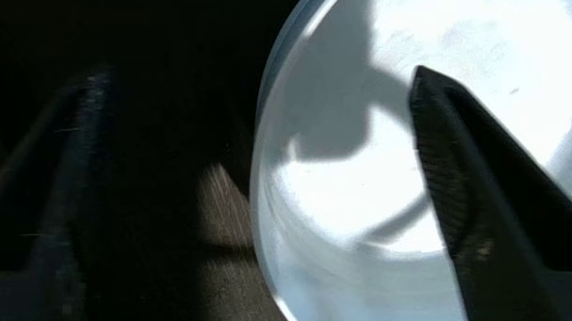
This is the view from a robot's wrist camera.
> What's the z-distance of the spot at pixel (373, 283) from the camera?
17.8 centimeters
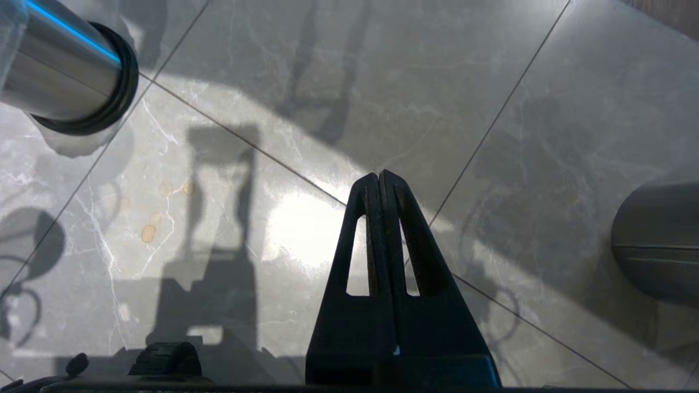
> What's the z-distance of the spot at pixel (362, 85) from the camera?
66.3 centimeters
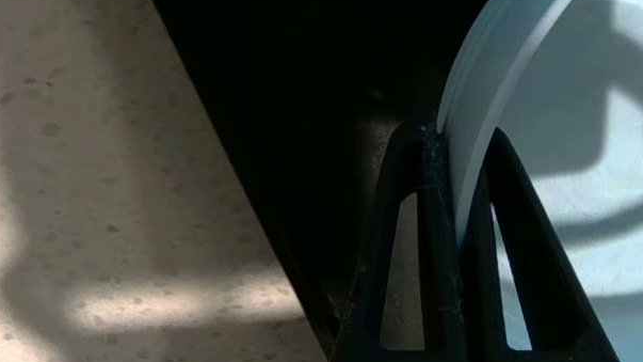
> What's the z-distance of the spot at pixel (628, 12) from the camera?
16.1 centimeters
